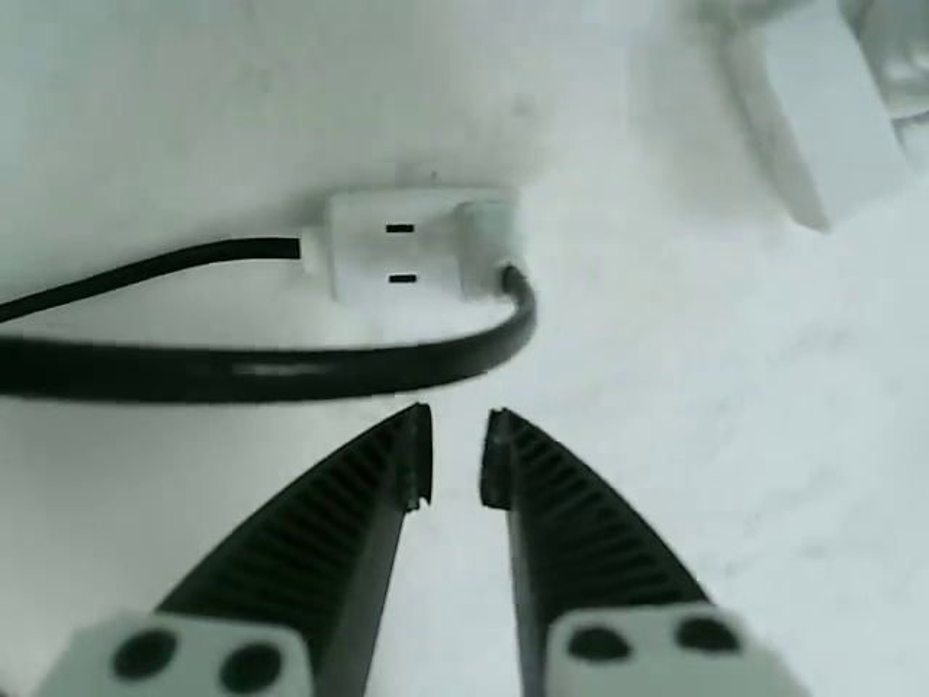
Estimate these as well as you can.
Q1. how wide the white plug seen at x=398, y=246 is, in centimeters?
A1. 2.9 centimeters.

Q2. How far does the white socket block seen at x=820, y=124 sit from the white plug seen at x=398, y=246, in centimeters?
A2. 10.2 centimeters.

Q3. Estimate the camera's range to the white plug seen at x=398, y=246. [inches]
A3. 6.7 inches.

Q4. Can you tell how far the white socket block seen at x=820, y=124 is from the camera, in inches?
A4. 5.8 inches.

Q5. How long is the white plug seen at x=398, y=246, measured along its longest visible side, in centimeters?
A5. 5.8 centimeters.

